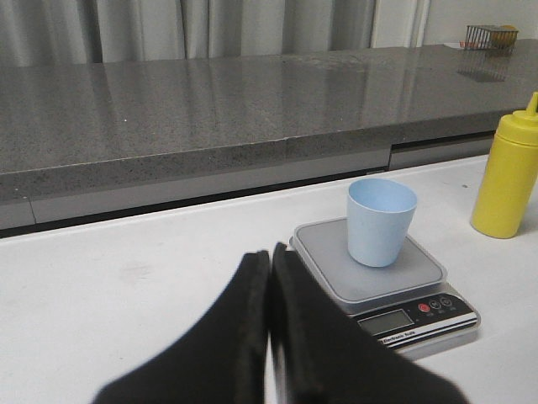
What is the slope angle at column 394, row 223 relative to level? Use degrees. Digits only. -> 81
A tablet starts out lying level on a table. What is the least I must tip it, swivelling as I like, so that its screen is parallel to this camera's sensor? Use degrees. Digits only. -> 59
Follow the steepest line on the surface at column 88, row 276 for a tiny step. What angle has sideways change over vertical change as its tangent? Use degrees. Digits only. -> 90
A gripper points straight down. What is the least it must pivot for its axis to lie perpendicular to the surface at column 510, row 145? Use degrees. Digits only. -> 89
